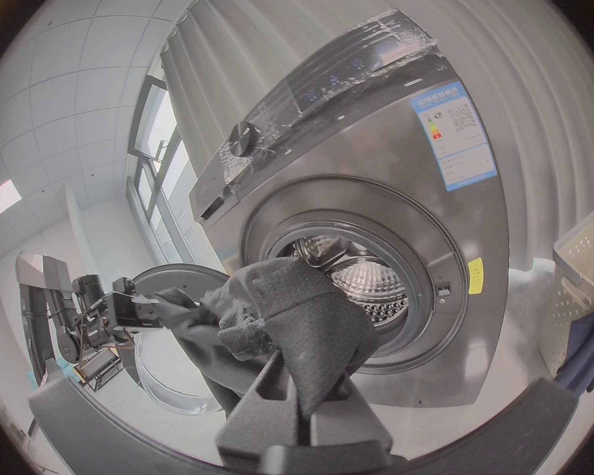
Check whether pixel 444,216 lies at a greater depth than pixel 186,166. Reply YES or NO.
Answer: NO
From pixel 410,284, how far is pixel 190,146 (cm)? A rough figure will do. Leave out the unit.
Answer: 145
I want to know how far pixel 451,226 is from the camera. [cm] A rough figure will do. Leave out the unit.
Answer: 16
